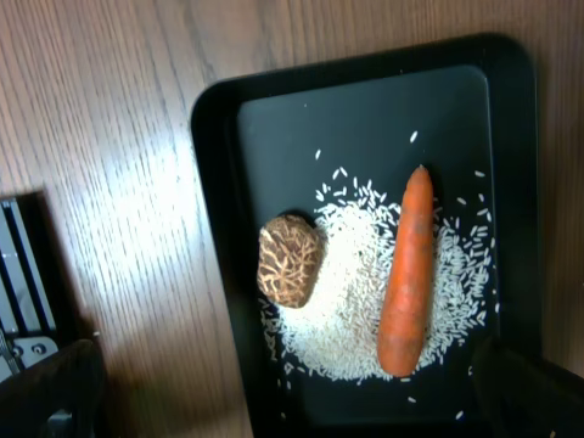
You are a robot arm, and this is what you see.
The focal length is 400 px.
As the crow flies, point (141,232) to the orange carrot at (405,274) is 19.0 centimetres.
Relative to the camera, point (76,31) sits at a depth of 26.4 centimetres.
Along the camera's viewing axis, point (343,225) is 26.3 centimetres out.
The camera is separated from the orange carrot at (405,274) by 24.7 centimetres.
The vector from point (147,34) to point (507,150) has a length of 23.7 centimetres.
